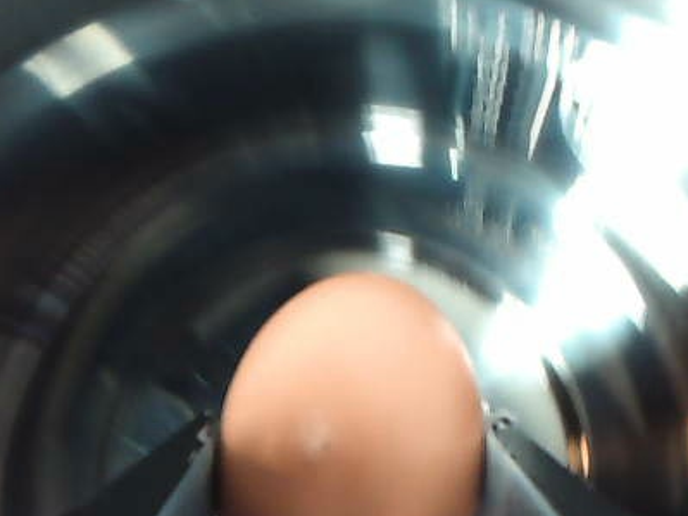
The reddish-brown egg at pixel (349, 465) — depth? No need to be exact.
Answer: That's 0.10 m.
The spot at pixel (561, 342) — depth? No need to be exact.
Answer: That's 0.20 m.
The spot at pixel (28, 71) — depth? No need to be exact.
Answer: That's 0.17 m.
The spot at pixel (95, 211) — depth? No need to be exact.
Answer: That's 0.19 m.
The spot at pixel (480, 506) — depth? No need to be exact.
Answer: That's 0.12 m.
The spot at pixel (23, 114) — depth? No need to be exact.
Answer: That's 0.17 m.
